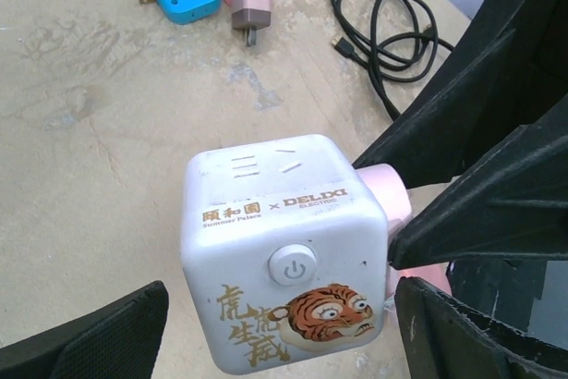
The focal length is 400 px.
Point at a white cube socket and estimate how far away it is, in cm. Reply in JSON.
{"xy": [284, 227], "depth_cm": 9.8}
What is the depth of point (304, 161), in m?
0.121
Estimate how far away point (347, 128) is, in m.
0.411
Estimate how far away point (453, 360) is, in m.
0.099
